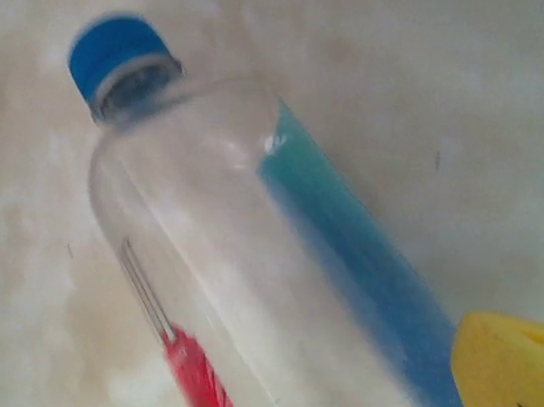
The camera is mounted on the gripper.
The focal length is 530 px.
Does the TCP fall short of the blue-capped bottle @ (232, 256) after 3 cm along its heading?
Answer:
yes
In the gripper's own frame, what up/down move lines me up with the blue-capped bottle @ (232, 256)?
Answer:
down: 3.3 cm
